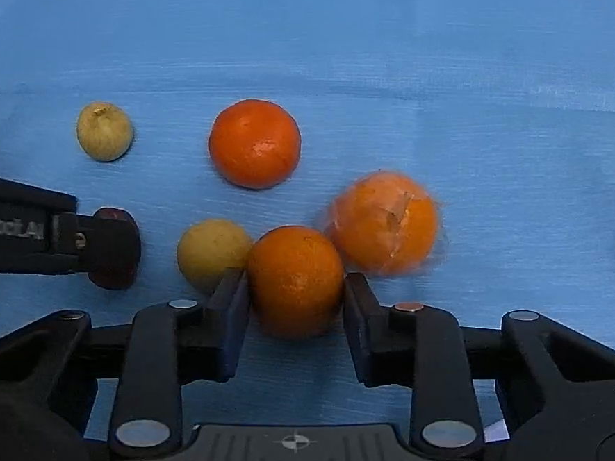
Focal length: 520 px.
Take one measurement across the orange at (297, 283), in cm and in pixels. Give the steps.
Real size ≈ 3.5 cm
Edge pixels: (289, 225), (305, 337)
Size in the image = sqrt((305 - 289)^2 + (337 - 225)^2) = 113 px
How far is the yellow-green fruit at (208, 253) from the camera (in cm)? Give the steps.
Real size ≈ 2.8 cm
Edge pixels: (183, 275), (239, 227)
Size in the image = sqrt((239 - 183)^2 + (275 - 227)^2) = 74 px
Distance = focal length * real size / size in the image = 520 * 2.8 / 74 = 19.7 cm
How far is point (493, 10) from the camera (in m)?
0.254
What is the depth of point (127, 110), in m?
0.251
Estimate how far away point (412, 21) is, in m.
0.257
